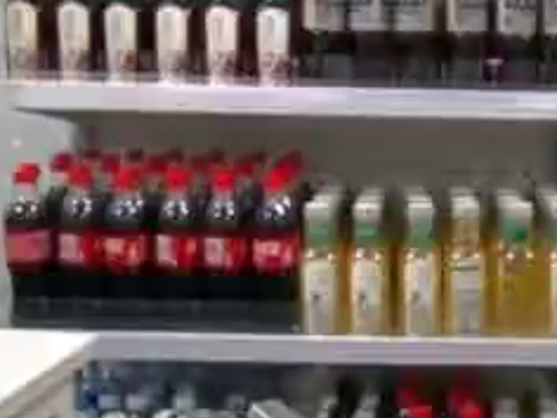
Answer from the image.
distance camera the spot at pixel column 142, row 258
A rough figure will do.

1.19 m

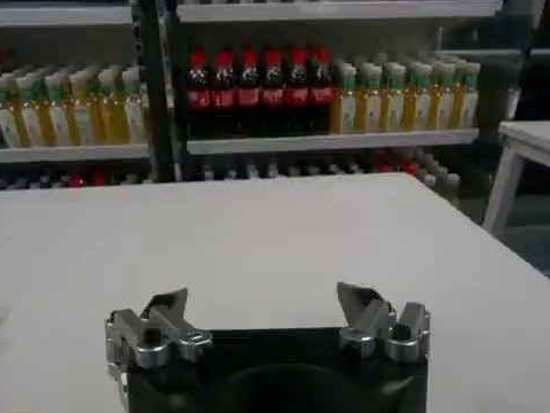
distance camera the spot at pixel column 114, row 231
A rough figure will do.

0.49 m

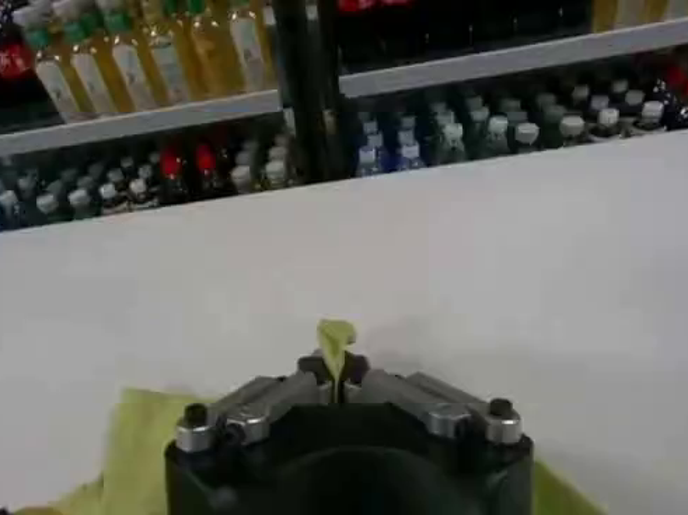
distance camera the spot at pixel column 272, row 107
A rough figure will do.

0.82 m

